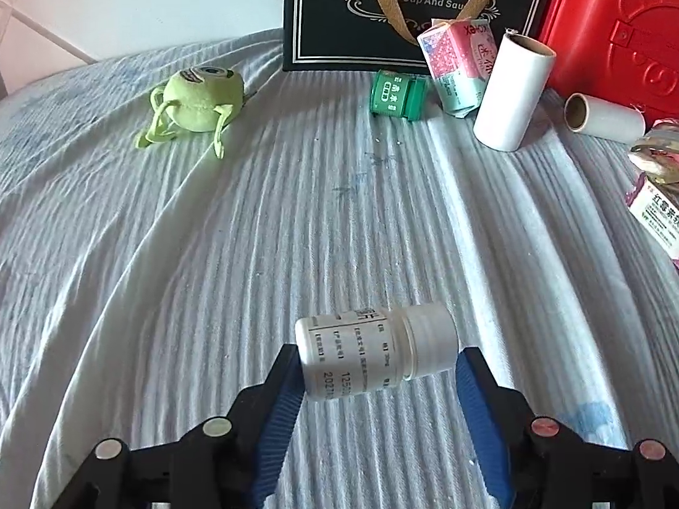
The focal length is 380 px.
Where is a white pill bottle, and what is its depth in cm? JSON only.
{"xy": [372, 353], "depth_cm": 11.1}
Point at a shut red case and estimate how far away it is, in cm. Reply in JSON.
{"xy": [637, 26], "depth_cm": 28.5}
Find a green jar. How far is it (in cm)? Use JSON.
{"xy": [397, 95], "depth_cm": 29.6}
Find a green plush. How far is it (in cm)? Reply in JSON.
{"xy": [199, 100], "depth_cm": 24.2}
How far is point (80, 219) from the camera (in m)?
0.212
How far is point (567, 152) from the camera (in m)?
0.330
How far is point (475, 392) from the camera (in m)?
0.099
